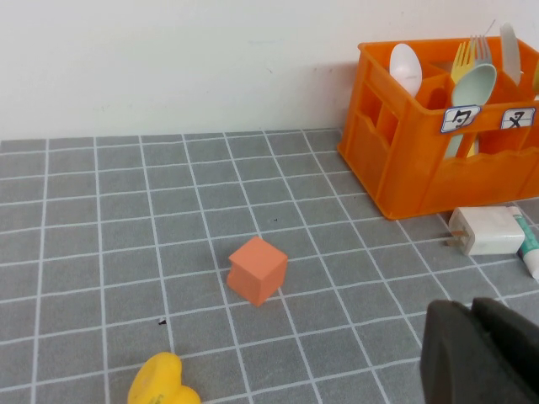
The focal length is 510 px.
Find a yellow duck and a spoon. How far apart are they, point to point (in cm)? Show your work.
Yellow duck: pixel (156, 385), depth: about 34.1 cm
Spoon: pixel (405, 66), depth: about 51.1 cm
Gap across the image: about 33.5 cm
Depth gap = 51.1 - 34.1 = 17.0 cm
Straight-line distance = sqrt(gap across the image^2 + depth gap^2) = sqrt(33.5^2 + 17.0^2) = 37.6 cm
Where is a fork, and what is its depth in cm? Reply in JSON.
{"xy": [465, 58], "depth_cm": 54.4}
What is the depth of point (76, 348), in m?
0.401
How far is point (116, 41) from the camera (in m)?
0.561
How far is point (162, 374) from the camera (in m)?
0.346
